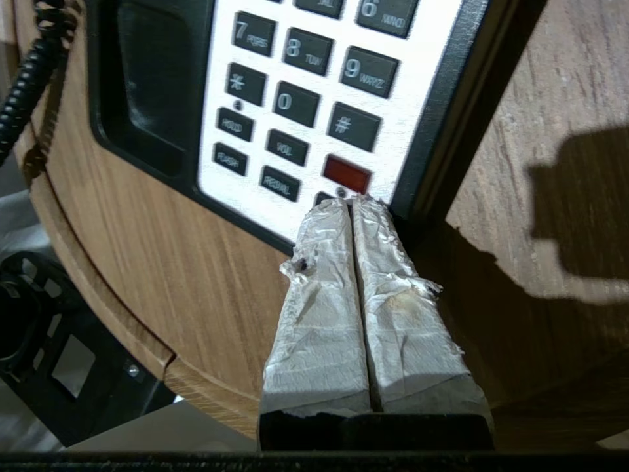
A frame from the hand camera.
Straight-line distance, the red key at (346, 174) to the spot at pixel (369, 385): 7 cm.
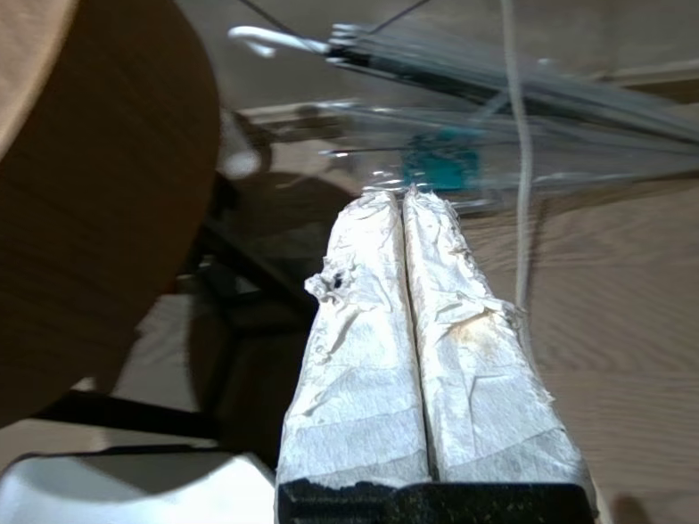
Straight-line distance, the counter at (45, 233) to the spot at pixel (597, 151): 64 cm.
